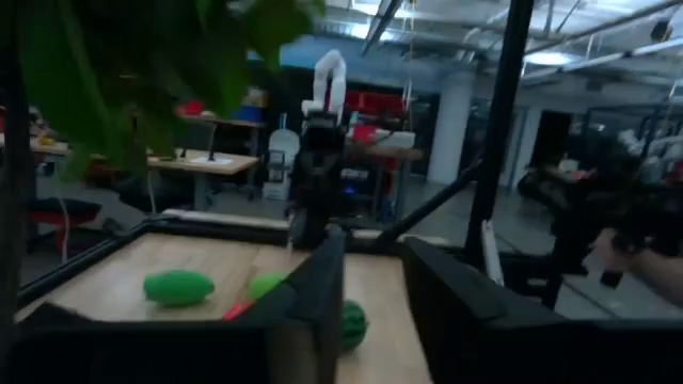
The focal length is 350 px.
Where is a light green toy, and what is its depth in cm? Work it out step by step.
Pixel: (259, 283)
Endpoints: (250, 292), (280, 272)
Apparent span = sqrt((280 - 250)**2 + (292 - 272)**2) = 36 px
Actual span ~ 5.4 cm
Distance = focal length * actual span / apparent span = 350 * 5.4 / 36 = 52.5 cm
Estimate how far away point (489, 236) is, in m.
0.778
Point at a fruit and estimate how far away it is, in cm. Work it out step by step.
Pixel: (176, 288)
Endpoints: (178, 270), (178, 305)
Apparent span = 305 - 270 = 35 px
Actual span ~ 4.8 cm
Distance = focal length * actual span / apparent span = 350 * 4.8 / 35 = 48.0 cm
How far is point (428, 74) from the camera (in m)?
5.220
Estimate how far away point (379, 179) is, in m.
3.585
